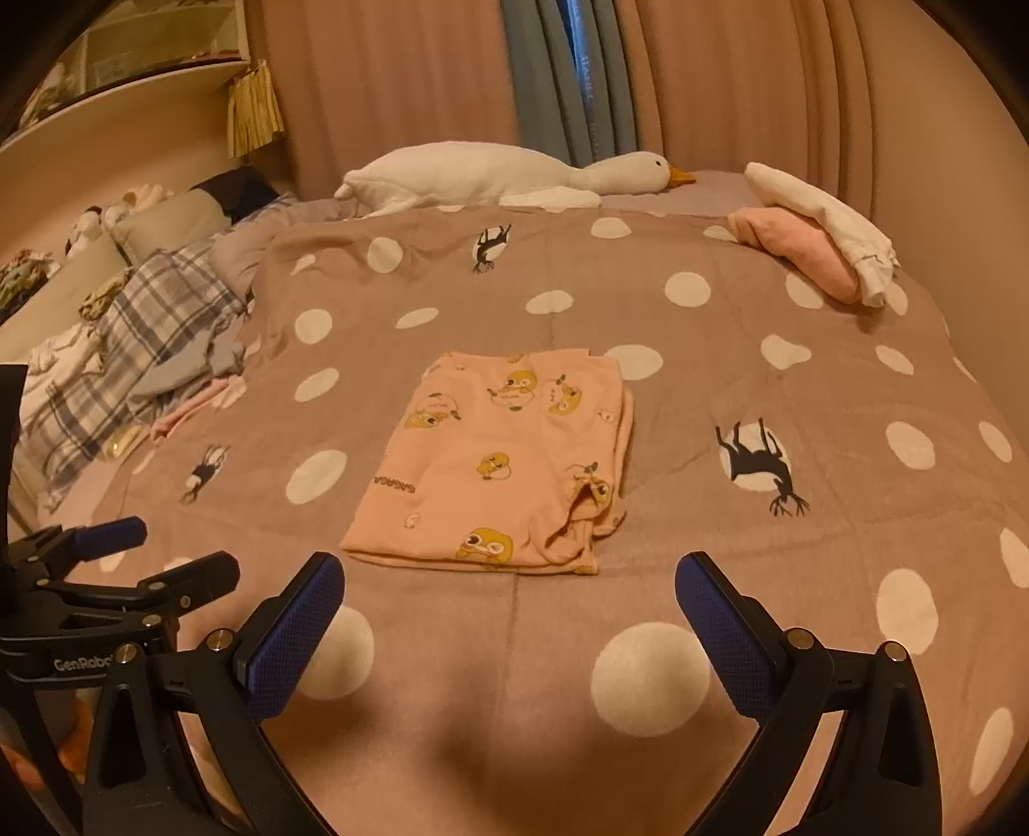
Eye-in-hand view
Q: Looking at the picture, what's the actual width of the peach garment at x=501, y=462? Give it in mm.
A: ~173 millimeters
Q: Determine the distance from the peach garment at x=501, y=462 to the white goose plush at x=441, y=172. Give it in mm.
A: ~637 millimeters
Q: Say which is nearer to the lens: the peach garment at x=501, y=462 or the white goose plush.
A: The peach garment
